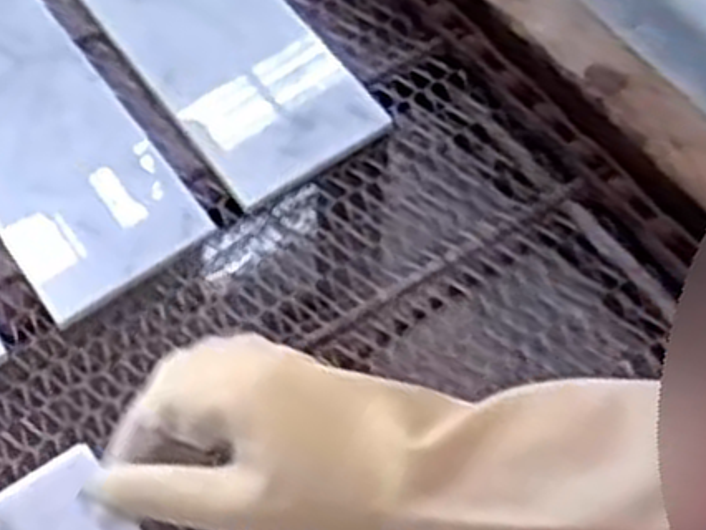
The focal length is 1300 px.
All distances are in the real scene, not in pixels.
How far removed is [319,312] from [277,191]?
8.1 cm

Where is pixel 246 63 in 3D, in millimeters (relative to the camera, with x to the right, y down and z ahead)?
(-67, -127, 811)

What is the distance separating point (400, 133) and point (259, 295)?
0.140m

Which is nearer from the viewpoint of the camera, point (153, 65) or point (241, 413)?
point (241, 413)

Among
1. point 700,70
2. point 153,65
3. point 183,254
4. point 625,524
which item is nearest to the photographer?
point 625,524

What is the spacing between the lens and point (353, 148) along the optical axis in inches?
30.61

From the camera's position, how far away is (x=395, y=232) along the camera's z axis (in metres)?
0.760

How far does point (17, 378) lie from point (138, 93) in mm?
202

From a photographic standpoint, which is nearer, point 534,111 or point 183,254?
point 183,254

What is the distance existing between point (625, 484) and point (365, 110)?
1.128 ft

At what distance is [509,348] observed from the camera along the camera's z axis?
28.60 inches

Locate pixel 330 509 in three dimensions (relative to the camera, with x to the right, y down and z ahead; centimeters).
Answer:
(-0.9, 9.4, 51.2)

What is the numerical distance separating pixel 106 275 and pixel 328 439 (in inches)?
10.44

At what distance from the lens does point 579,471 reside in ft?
1.663

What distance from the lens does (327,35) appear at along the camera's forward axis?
33.17 inches

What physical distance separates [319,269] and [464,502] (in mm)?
263

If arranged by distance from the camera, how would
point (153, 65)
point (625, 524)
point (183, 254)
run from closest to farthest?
point (625, 524)
point (183, 254)
point (153, 65)

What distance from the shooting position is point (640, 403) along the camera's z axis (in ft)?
1.702

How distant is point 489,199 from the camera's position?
2.527 ft

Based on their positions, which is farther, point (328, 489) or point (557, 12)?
point (557, 12)

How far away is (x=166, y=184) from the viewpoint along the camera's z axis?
29.70 inches

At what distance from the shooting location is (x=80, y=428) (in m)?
0.698

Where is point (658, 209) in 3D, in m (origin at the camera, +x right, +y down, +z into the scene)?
(0.176, -0.033, 0.777)
